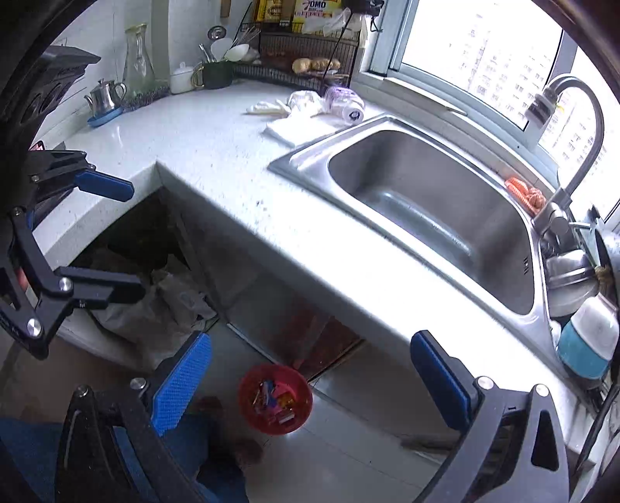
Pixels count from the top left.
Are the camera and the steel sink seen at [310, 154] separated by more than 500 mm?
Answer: No
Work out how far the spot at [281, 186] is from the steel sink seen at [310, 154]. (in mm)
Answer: 85 mm
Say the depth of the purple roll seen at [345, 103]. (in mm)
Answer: 394 mm
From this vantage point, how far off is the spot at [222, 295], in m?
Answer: 0.648 m
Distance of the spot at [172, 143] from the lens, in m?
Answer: 0.318 m
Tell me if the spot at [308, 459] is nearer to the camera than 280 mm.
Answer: No
